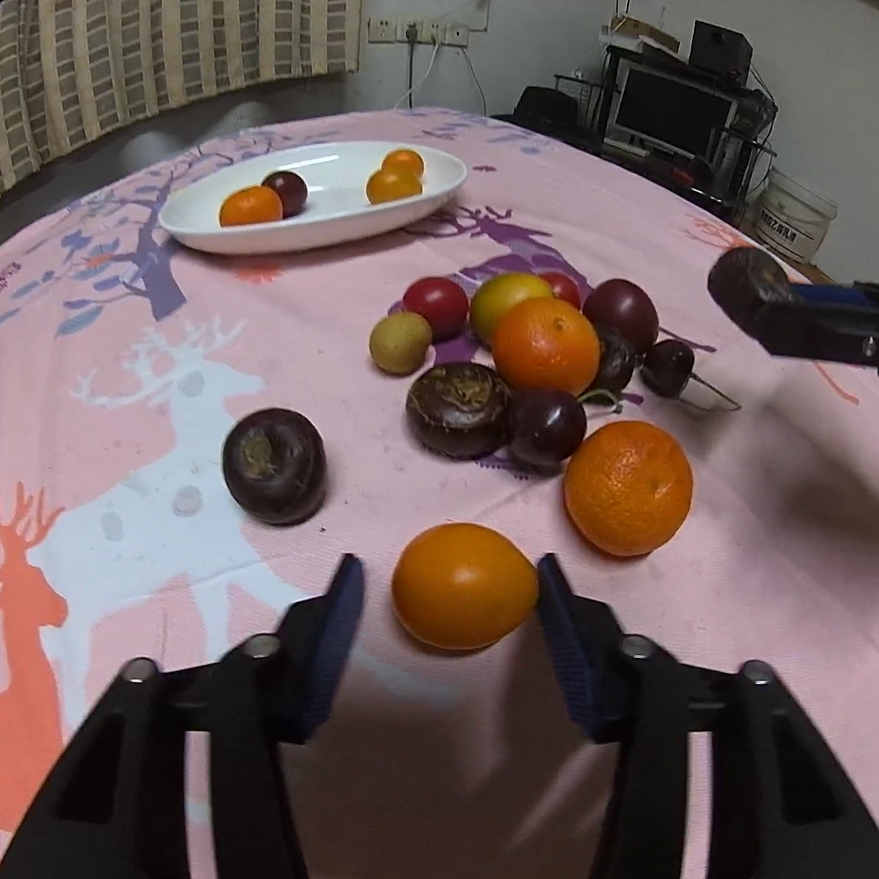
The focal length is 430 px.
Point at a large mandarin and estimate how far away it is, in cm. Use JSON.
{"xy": [628, 487], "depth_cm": 11.8}
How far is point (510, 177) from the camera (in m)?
0.370
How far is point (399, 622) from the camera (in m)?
0.122
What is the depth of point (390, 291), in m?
0.223
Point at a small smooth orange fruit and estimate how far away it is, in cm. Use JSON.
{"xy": [464, 587], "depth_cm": 10.0}
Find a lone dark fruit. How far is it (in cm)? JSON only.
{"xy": [274, 464], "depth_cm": 12.8}
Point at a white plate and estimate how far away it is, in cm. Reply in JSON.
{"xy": [314, 234], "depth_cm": 22.1}
